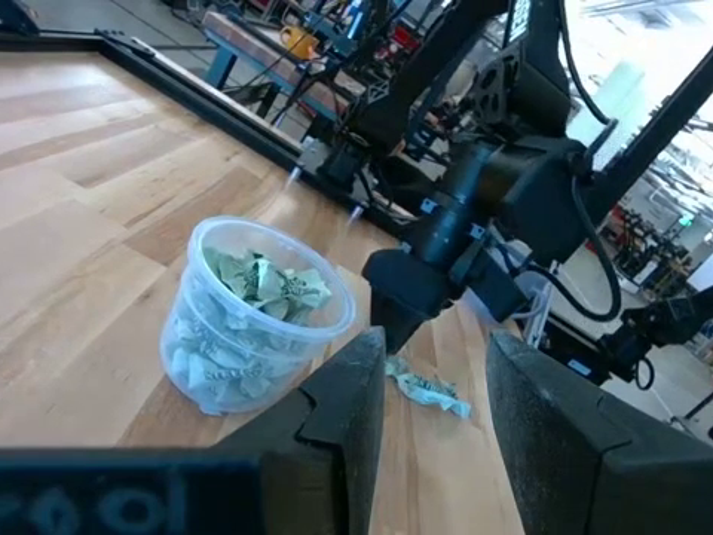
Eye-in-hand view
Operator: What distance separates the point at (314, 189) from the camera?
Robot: 0.730m
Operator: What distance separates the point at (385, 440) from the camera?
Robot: 0.357m
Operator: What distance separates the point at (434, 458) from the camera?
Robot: 0.370m
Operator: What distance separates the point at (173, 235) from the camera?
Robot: 0.428m
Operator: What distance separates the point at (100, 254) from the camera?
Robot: 0.359m
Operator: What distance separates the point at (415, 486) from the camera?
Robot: 0.332m
